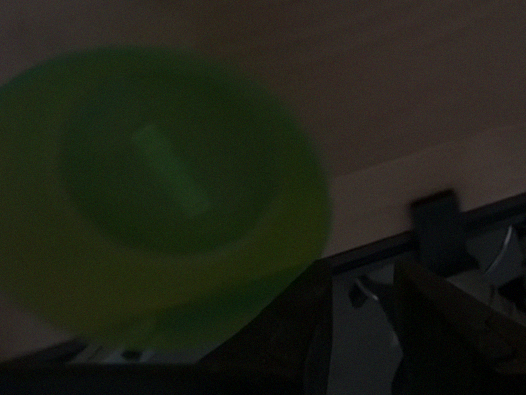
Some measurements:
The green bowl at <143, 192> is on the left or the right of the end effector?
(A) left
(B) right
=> (A) left
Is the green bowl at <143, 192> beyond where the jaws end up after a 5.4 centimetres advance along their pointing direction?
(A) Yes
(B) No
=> (A) Yes
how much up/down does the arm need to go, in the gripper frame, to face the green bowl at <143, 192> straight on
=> 0.1 centimetres up.
